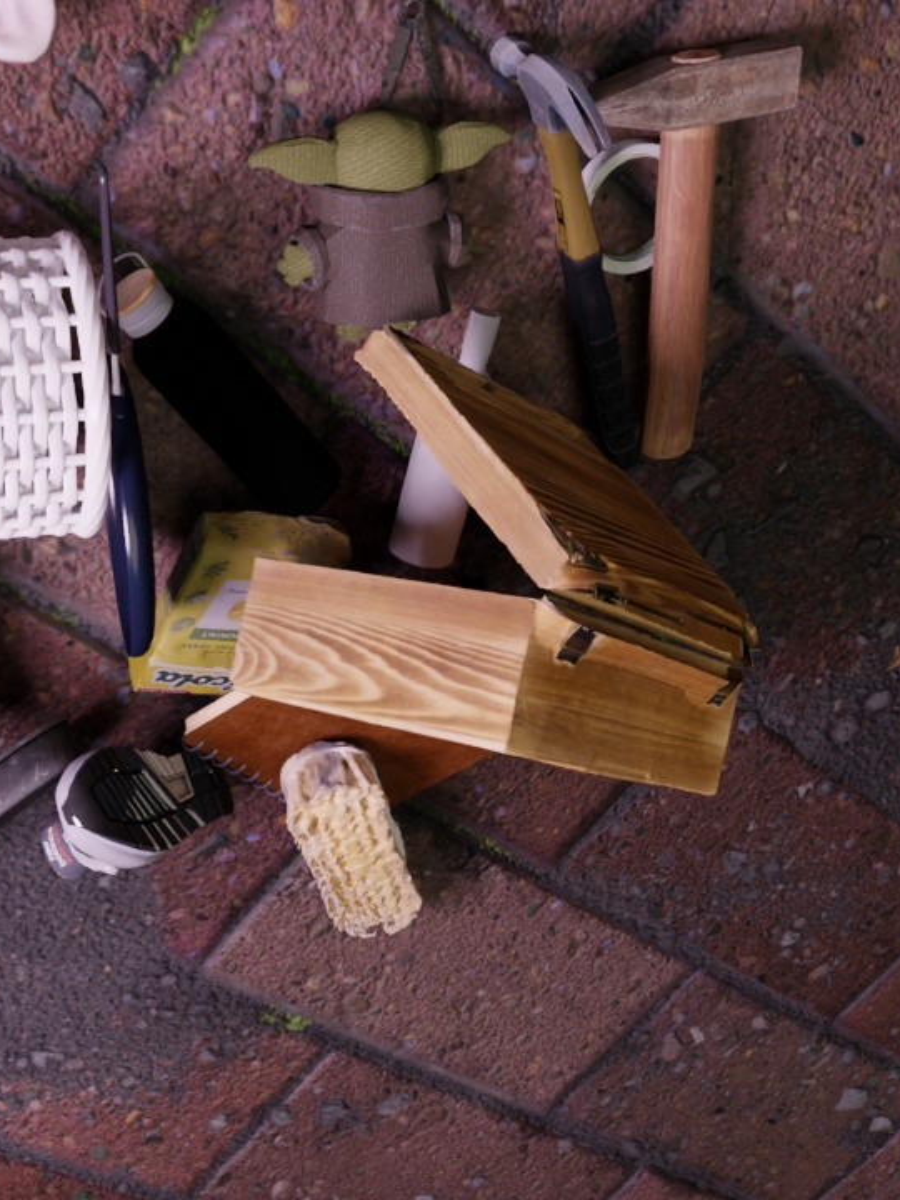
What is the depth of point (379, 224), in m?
0.984
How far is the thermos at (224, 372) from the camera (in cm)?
105.7
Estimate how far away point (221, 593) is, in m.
1.113
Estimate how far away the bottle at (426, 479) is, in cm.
113.9
